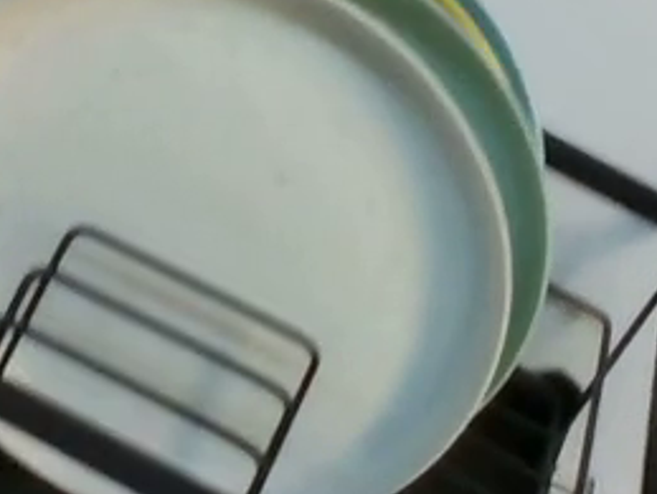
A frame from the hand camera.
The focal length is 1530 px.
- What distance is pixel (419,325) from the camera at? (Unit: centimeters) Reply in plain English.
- Roughly 42.6 cm.
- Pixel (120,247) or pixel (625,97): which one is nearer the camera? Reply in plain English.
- Looks like pixel (120,247).
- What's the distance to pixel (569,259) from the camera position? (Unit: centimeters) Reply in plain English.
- 55.4 cm.
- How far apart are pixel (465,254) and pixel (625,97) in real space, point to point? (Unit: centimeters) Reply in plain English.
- Best guess: 13.2 cm.
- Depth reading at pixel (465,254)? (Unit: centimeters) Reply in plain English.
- Looks like 40.9 cm.
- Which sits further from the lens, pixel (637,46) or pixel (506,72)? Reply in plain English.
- pixel (637,46)
